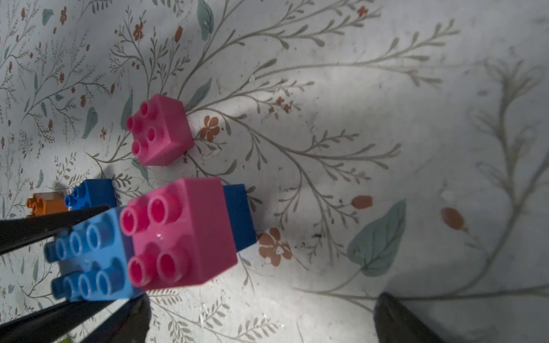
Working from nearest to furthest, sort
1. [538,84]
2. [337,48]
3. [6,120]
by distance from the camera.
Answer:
[538,84] → [337,48] → [6,120]

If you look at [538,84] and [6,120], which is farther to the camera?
[6,120]

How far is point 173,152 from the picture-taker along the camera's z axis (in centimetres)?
14.4

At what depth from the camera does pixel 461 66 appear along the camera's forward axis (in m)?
0.087

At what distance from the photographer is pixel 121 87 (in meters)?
0.186

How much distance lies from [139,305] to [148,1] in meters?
0.191

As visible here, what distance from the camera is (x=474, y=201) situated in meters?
0.085

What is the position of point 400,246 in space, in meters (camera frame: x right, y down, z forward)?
(0.050, 0.028, 0.096)

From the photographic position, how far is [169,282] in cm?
7.0

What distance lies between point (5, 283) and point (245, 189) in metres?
0.452

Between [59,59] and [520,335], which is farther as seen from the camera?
[59,59]

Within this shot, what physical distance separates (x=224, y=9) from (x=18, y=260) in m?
0.408

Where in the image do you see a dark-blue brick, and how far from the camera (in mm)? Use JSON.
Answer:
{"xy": [239, 217], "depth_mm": 120}

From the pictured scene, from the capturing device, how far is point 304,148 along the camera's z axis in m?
0.114

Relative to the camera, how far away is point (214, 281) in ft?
0.460

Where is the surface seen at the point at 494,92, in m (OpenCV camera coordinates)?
(0.075, -0.025, 0.083)

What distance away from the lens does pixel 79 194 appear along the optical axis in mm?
173

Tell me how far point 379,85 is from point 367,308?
0.089m
